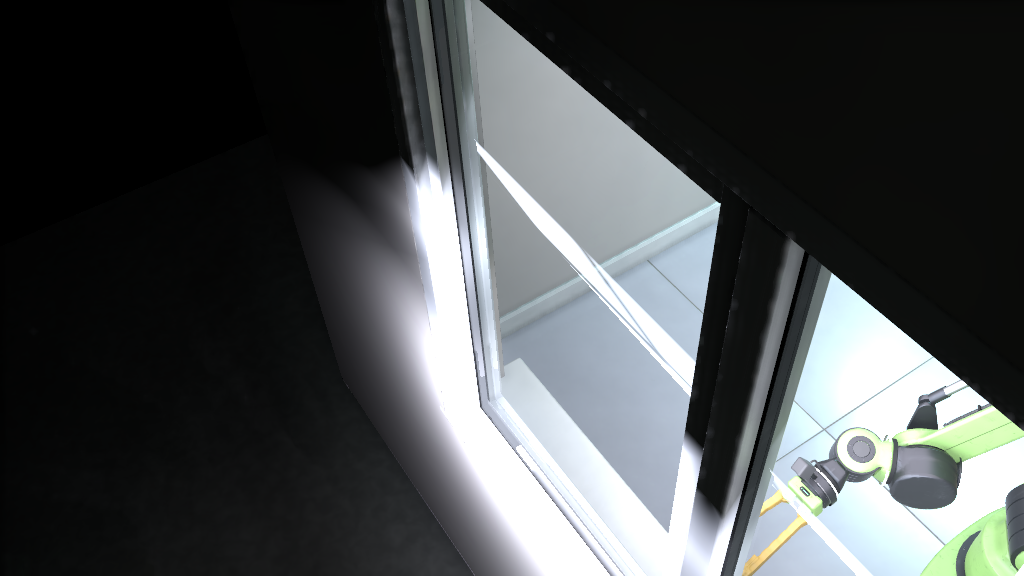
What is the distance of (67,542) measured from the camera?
2940mm

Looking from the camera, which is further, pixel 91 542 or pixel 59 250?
pixel 59 250

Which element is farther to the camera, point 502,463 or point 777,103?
point 502,463

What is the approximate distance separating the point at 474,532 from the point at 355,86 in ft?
4.29

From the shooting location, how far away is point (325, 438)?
3138 millimetres

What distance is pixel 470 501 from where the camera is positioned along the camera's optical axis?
2.38 metres

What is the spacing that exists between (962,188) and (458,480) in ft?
6.21

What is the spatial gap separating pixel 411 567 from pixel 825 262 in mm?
2285

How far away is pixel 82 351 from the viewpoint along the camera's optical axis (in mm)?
3422

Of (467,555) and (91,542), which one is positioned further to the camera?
(91,542)

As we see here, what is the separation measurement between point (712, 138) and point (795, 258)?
124mm

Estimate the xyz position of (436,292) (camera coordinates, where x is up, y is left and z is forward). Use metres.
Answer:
(-0.008, 0.140, 1.812)

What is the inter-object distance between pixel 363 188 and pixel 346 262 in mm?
488

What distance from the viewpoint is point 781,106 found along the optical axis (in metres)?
0.74

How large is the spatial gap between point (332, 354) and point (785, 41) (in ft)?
9.22

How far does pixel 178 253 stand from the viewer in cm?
371.4

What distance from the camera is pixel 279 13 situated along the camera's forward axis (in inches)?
73.16

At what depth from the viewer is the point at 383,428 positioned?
3.01 meters

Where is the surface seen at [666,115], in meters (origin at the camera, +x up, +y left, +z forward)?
(0.154, -0.138, 0.876)

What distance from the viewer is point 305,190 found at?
239.8cm

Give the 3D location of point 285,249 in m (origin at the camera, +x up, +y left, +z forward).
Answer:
(0.146, 0.856, 3.701)

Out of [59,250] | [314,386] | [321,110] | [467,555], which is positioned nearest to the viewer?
[321,110]

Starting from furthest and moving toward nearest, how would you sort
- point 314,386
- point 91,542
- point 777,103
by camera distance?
1. point 314,386
2. point 91,542
3. point 777,103
